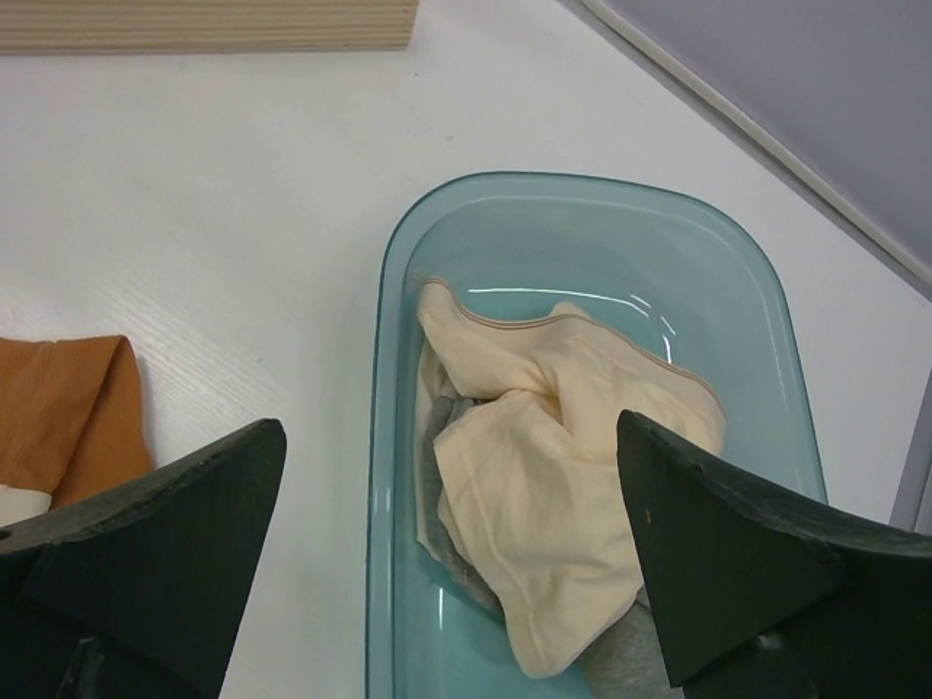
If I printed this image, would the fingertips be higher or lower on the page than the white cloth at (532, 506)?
Higher.
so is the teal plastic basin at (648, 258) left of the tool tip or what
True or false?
False.
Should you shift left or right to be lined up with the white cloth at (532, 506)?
right
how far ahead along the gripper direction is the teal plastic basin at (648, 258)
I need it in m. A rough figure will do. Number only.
0.21
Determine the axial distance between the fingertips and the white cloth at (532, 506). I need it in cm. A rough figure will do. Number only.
4
